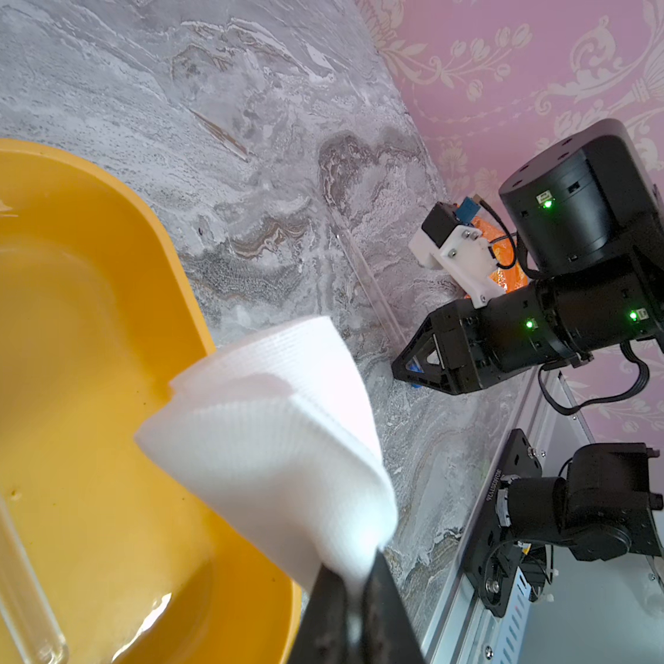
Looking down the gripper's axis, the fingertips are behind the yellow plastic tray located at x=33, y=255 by 13.7 cm.
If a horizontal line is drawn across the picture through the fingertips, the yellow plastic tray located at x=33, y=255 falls above it.
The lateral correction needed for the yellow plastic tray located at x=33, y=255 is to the left.
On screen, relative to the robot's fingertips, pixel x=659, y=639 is lower.
